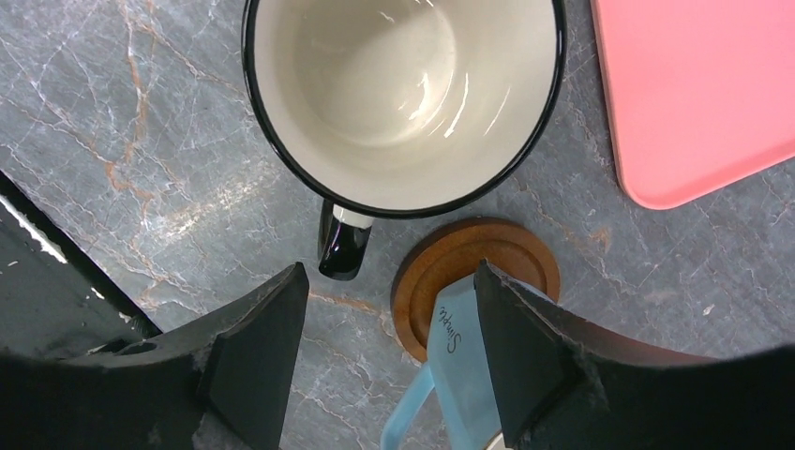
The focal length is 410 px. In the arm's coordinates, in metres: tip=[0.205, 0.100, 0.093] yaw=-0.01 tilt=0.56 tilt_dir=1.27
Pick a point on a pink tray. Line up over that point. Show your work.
Pink tray: pixel (697, 55)
Where the gripper would land: (365, 202)
Gap right in the picture ≈ 0.190 m
Gap up in the picture ≈ 0.080 m
Picture right, in the arm's axes = (cos(yaw), sin(yaw)) = (cos(-0.01), sin(-0.01)) = (1.000, -0.010)
Picture up, in the arm's axes = (-sin(yaw), cos(yaw)) = (0.010, 1.000)
Move = gap right × picture right + gap up × picture up = 0.190 × (1.000, -0.010) + 0.080 × (0.010, 1.000) = (0.191, 0.078) m
Target = tip + move = (0.205, 0.100) + (0.191, 0.078) = (0.396, 0.178) m
Length of the move = √(0.191² + 0.078²) = 0.206 m
Lined up to begin with (within 0.02 m)? 0.206 ≥ 0.02, so no
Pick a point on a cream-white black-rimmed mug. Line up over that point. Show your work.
Cream-white black-rimmed mug: pixel (404, 88)
Where the gripper would land: (365, 202)
Gap right in the picture ≈ 0.020 m
Gap up in the picture ≈ 0.062 m
Picture right, in the arm's axes = (cos(yaw), sin(yaw)) = (cos(-0.01), sin(-0.01)) = (1.000, -0.010)
Picture up, in the arm's axes = (-sin(yaw), cos(yaw)) = (0.010, 1.000)
Move = gap right × picture right + gap up × picture up = 0.020 × (1.000, -0.010) + 0.062 × (0.010, 1.000) = (0.021, 0.062) m
Target = tip + move = (0.205, 0.100) + (0.021, 0.062) = (0.226, 0.162) m
Length of the move = √(0.021² + 0.062²) = 0.065 m
Lined up to begin with (within 0.02 m)? 0.065 ≥ 0.02, so no
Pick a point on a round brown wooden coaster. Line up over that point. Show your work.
Round brown wooden coaster: pixel (478, 238)
Where the gripper would land: (365, 202)
Gap right in the picture ≈ 0.064 m
Gap up in the picture ≈ -0.021 m
Picture right, in the arm's axes = (cos(yaw), sin(yaw)) = (cos(-0.01), sin(-0.01)) = (1.000, -0.010)
Picture up, in the arm's axes = (-sin(yaw), cos(yaw)) = (0.010, 1.000)
Move = gap right × picture right + gap up × picture up = 0.064 × (1.000, -0.010) + (-0.021) × (0.010, 1.000) = (0.064, -0.022) m
Target = tip + move = (0.205, 0.100) + (0.064, -0.022) = (0.269, 0.078) m
Length of the move = √(0.064² + (-0.022)²) = 0.068 m
Lined up to begin with (within 0.02 m)? 0.068 ≥ 0.02, so no
